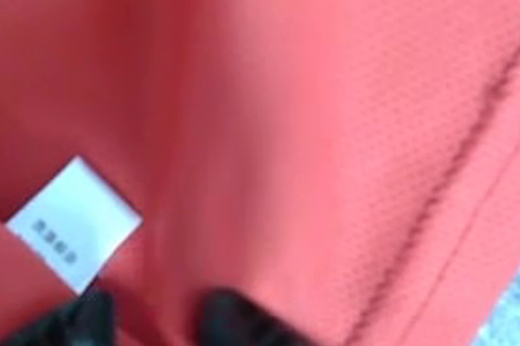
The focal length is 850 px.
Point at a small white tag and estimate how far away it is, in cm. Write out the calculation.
Location: (76, 222)
Endpoints: (44, 258), (112, 190)
Apparent span = √((112 − 44)² + (258 − 190)²) = 96 px
True span ≈ 1.4 cm
Distance from the camera = focal length × true span ÷ apparent span = 850 × 1.4 ÷ 96 = 12.4 cm
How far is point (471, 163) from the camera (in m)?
0.126
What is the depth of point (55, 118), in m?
0.125
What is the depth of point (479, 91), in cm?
12.5
